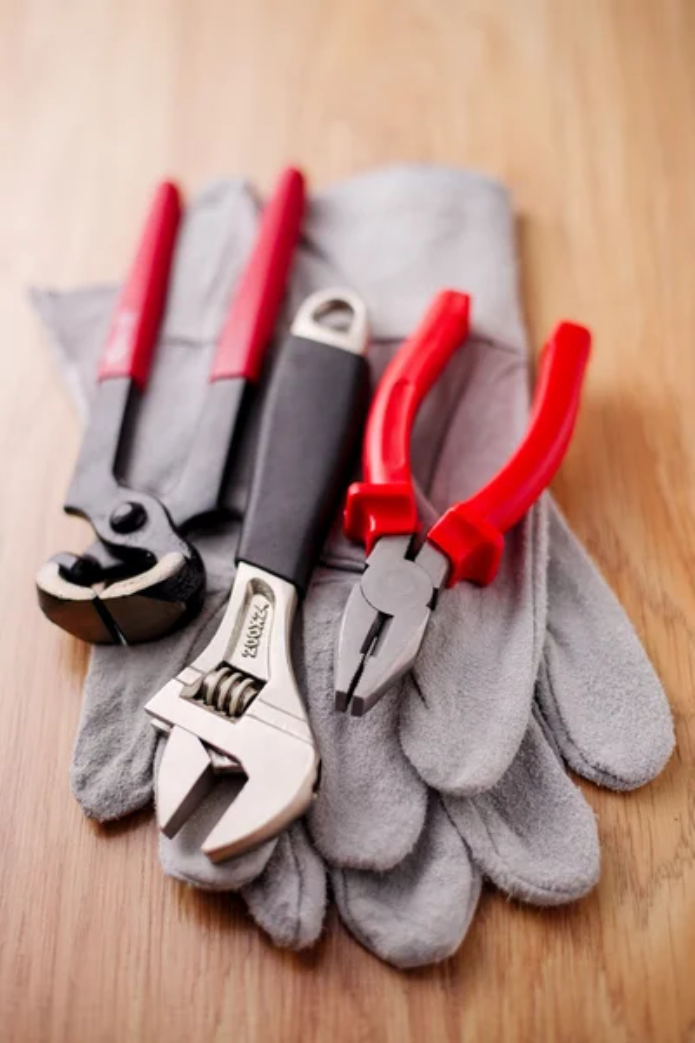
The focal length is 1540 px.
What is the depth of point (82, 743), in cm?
47.2
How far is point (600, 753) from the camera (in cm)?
46.6
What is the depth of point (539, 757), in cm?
46.6
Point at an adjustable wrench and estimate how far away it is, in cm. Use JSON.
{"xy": [266, 593], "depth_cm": 48.0}
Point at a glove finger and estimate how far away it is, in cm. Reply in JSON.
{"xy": [353, 751], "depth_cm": 46.2}
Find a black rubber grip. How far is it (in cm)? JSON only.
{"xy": [303, 458], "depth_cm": 50.5}
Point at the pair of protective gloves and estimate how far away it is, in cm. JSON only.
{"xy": [478, 647], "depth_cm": 48.4}
